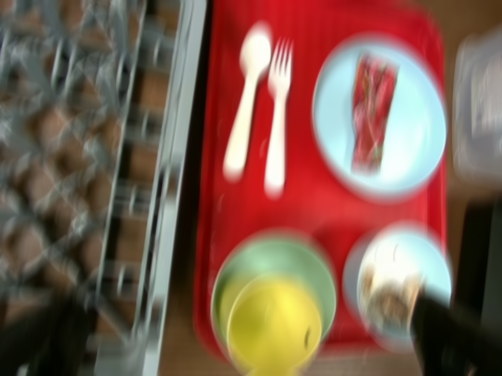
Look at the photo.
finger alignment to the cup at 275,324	right: 2 centimeters / down: 18 centimeters
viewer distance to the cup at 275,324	31 centimeters
